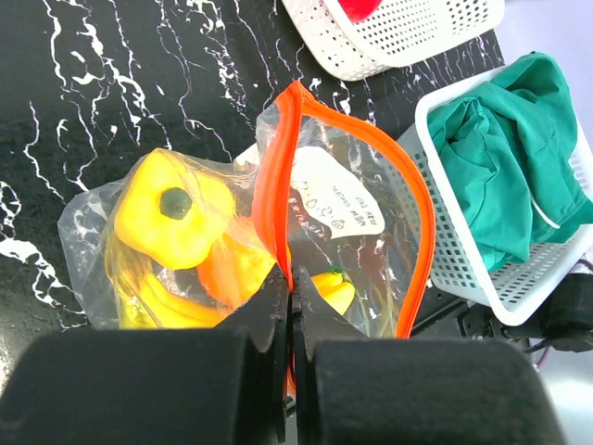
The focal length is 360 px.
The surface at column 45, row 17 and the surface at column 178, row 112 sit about 125 millimetres from each other.
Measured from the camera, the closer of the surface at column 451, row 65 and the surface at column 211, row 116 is the surface at column 211, row 116.
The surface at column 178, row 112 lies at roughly 342 millimetres from the camera.
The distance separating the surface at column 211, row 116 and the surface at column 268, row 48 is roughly 116 millimetres.
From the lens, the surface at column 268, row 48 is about 406 millimetres away.
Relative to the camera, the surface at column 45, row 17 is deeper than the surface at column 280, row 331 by 214 millimetres.
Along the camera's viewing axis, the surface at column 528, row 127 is 389 millimetres out.
